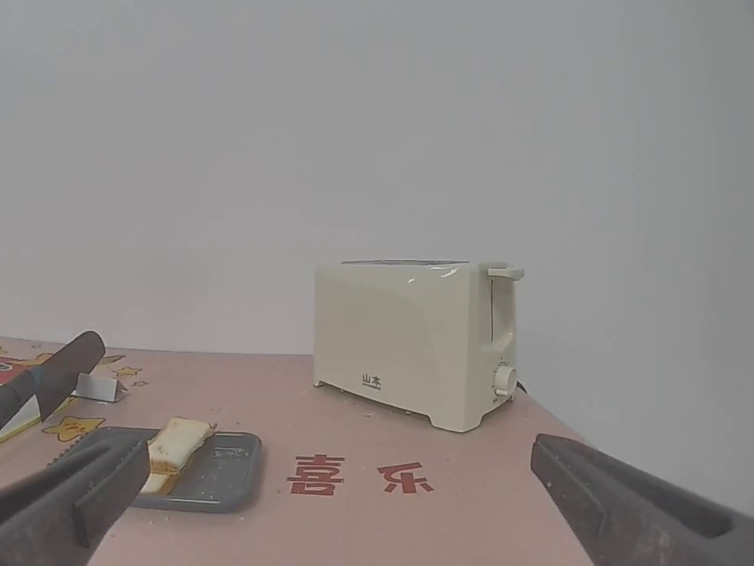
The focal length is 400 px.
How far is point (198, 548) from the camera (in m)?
0.197
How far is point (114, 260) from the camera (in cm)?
66.6
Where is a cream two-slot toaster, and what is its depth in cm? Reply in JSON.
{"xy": [403, 335], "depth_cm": 39.9}
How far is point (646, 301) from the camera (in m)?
0.652
